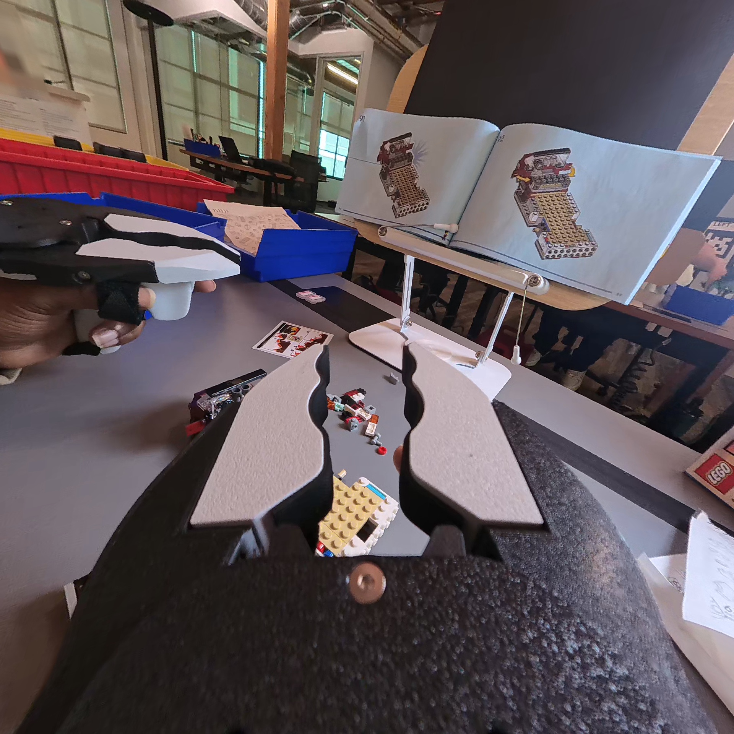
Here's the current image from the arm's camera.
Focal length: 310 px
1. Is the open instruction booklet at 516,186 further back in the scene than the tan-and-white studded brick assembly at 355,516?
Yes.
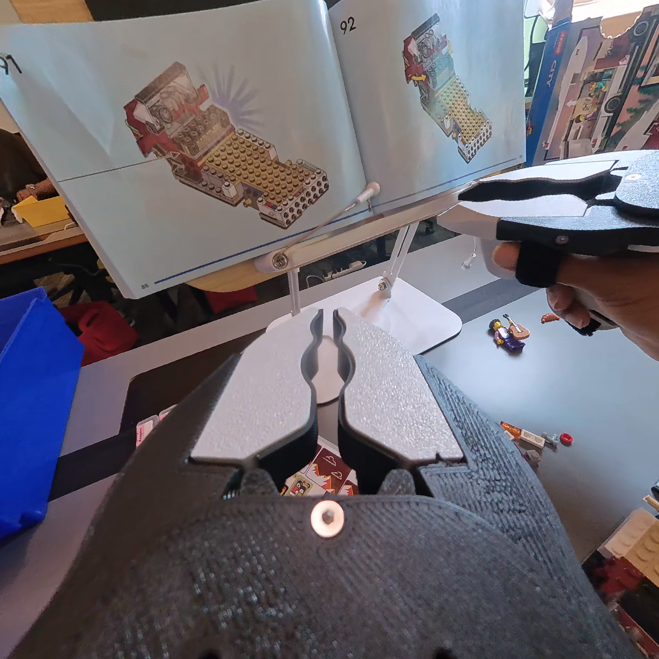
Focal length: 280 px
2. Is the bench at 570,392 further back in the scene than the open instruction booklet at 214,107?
Yes.
